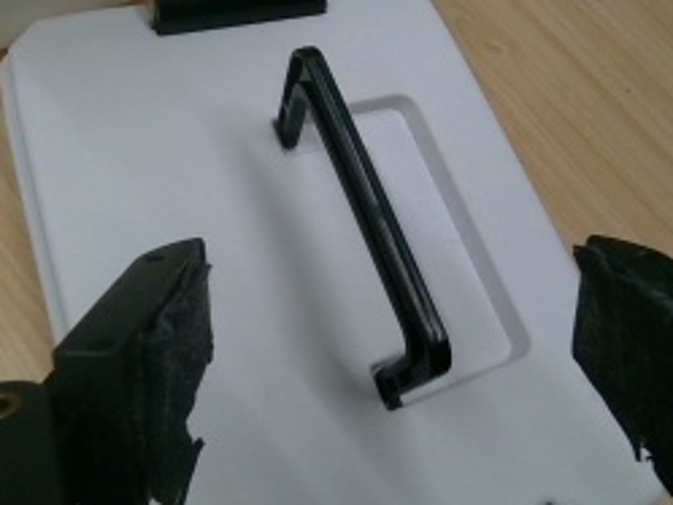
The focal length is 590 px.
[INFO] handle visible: yes
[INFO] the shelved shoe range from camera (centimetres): no shelved shoe in view
